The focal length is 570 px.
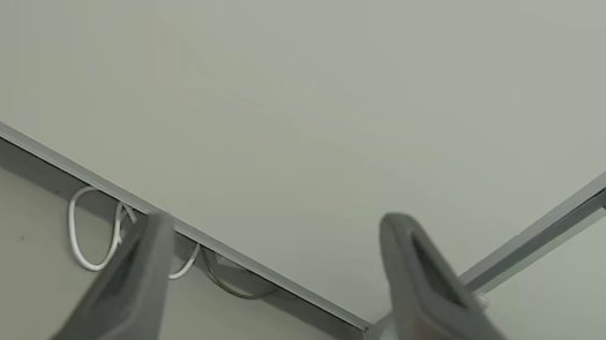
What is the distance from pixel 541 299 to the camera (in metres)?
0.922

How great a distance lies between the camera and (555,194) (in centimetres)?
79.3

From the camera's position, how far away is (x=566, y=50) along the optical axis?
26.11 inches

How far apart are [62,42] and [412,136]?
42.5 centimetres

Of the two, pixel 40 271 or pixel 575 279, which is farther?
pixel 575 279

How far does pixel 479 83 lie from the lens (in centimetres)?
68.1

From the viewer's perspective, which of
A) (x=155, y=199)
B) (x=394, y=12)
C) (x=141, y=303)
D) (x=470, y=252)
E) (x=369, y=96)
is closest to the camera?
(x=141, y=303)

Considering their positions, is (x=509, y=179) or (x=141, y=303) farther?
(x=509, y=179)

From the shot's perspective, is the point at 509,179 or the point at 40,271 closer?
the point at 40,271

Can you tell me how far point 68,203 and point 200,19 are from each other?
13.19 inches

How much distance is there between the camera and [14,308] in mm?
609

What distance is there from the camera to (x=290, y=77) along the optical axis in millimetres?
661

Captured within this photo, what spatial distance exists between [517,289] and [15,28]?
80.2cm

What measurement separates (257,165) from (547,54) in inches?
14.66

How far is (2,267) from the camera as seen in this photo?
632 millimetres

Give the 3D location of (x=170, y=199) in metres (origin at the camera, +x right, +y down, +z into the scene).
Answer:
(-0.179, 0.040, 0.753)

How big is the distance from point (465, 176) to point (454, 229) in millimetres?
94

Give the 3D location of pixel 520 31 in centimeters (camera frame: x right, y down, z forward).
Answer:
(24.4, -15.7, 64.5)

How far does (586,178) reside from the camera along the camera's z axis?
0.779m

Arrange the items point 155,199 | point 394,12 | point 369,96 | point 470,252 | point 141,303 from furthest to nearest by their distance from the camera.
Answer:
point 470,252 > point 155,199 > point 369,96 > point 394,12 > point 141,303

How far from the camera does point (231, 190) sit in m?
0.753

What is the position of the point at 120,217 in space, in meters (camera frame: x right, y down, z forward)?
(-0.265, 0.068, 0.811)

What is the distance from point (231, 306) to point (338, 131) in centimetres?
33.2
